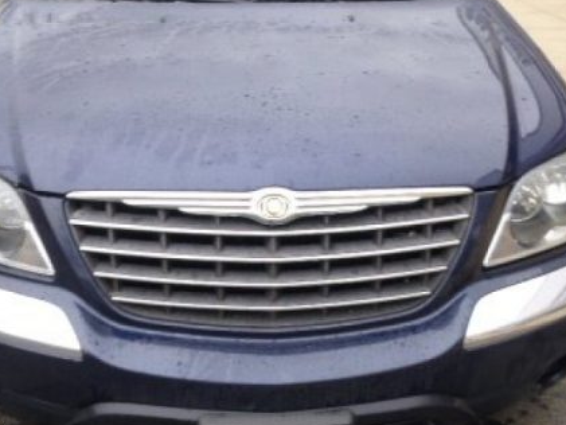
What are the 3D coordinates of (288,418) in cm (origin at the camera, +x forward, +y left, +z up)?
(187, -1, -46)

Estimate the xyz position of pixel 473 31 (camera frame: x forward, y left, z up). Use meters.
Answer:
(2.64, -0.62, 0.58)

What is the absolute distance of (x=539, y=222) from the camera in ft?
6.88

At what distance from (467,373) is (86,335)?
35.0 inches

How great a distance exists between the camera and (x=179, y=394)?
6.13ft

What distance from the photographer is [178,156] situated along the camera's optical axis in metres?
1.92

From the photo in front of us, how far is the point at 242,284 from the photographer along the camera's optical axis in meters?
1.90

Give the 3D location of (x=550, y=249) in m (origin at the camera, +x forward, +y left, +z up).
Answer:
(2.11, -0.67, -0.09)

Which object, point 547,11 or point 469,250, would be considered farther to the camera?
point 547,11

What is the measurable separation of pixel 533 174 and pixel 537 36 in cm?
593

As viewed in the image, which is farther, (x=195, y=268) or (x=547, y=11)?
(x=547, y=11)

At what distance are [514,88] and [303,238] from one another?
2.72 ft

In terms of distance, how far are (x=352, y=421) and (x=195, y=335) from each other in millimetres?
404

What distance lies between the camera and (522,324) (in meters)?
2.00

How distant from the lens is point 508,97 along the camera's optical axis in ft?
7.36

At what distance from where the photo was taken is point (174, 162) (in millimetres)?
1905

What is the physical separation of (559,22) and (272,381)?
7.34m

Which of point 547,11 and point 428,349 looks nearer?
point 428,349

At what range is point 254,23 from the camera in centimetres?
263

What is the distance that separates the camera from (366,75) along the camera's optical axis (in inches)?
90.0

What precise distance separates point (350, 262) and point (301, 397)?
32 centimetres
